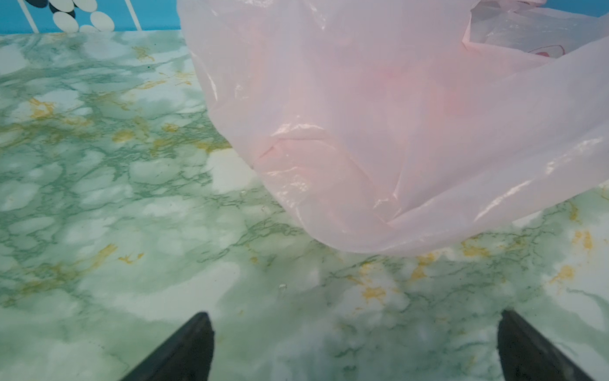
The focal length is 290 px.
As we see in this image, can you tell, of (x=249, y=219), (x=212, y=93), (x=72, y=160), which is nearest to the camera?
(x=212, y=93)

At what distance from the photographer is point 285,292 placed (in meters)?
0.176

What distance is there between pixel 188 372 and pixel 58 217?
0.182m

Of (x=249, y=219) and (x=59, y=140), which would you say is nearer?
(x=249, y=219)

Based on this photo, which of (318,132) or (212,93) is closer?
(318,132)

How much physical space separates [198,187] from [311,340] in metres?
0.126

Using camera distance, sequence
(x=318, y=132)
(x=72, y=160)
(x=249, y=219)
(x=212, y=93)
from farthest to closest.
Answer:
(x=72, y=160) → (x=249, y=219) → (x=212, y=93) → (x=318, y=132)

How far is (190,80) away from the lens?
0.304 metres

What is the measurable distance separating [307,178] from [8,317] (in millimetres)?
171

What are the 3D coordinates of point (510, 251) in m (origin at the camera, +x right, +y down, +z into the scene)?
(0.133, 0.037, 0.172)

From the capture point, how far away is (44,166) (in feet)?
0.821

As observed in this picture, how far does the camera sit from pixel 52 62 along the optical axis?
335 mm

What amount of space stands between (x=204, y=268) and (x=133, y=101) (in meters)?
0.182

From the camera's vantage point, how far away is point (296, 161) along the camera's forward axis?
145 mm

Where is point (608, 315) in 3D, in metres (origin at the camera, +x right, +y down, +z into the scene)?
(0.172, 0.068, 0.146)

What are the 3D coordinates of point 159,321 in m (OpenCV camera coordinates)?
(-0.073, 0.063, 0.176)

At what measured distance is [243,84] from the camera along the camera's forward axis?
168 mm

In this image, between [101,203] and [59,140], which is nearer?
[101,203]

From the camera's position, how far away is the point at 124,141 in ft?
0.852

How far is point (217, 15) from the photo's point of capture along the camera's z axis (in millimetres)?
181

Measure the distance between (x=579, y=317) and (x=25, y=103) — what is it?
444 millimetres

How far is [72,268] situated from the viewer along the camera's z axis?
0.199 metres

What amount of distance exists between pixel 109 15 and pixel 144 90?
0.183 metres
